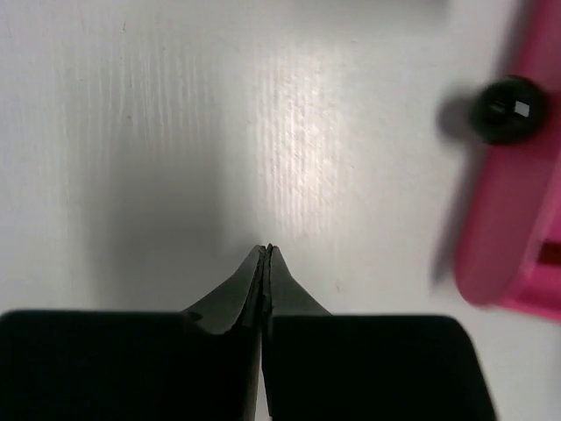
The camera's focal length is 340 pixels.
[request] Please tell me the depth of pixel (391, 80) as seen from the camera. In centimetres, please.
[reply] 17.1
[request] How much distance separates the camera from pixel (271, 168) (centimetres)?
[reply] 17.0
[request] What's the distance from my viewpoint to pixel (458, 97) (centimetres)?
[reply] 17.6
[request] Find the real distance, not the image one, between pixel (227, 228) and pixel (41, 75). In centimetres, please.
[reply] 10.8
